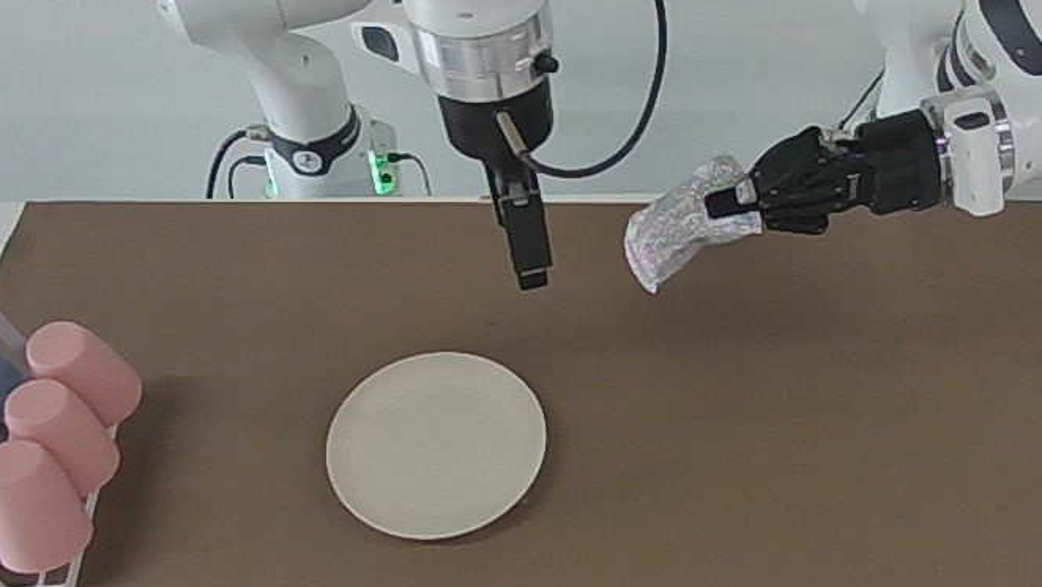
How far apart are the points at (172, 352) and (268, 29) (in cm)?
38.9
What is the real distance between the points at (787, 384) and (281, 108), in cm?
72.4
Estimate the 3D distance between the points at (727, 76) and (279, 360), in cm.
112.0
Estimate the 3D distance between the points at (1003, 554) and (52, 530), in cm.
89.1
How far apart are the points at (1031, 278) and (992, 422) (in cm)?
23.1
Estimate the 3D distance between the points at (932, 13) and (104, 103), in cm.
151.4
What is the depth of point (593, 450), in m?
1.028
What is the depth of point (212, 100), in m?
1.847
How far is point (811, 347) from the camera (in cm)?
111.3
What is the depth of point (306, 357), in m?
1.091
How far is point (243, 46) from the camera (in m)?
1.125
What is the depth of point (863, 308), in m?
1.151
